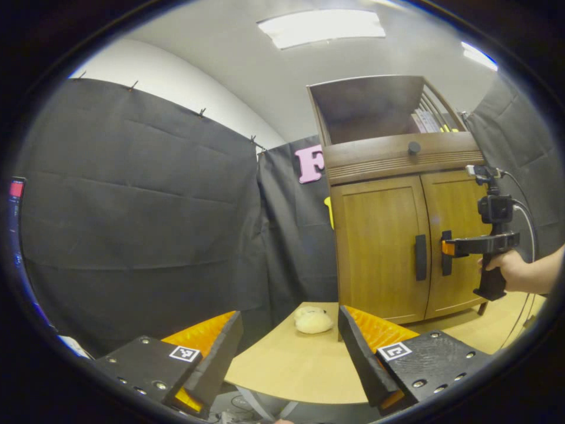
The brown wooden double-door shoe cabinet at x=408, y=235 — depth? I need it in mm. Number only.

412

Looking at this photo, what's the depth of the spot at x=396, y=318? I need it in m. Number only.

0.386

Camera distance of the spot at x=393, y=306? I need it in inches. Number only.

15.7

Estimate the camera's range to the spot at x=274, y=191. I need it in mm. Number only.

1329

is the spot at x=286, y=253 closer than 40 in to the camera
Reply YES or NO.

NO

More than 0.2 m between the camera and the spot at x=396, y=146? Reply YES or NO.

YES

